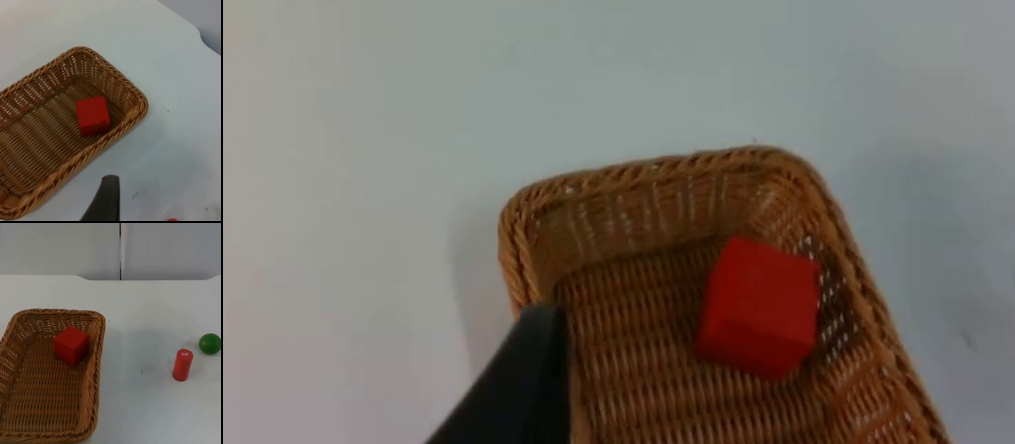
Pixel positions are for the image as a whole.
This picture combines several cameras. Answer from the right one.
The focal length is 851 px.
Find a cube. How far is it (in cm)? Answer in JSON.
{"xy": [761, 306], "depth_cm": 43.2}
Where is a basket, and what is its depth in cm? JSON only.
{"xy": [643, 177], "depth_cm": 47.4}
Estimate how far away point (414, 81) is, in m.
0.586
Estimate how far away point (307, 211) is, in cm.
51.6
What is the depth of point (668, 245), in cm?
51.2
